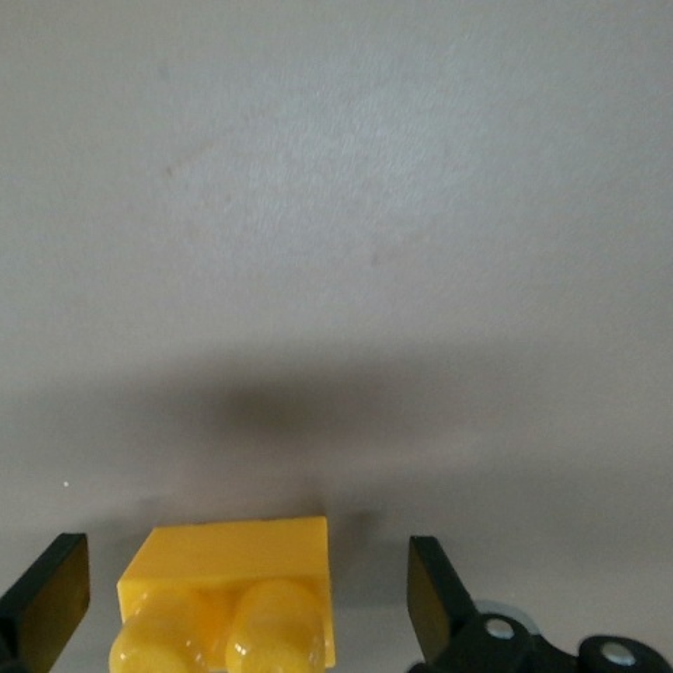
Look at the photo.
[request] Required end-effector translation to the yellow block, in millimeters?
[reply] 9 mm to the left / 10 mm down / 9 mm back
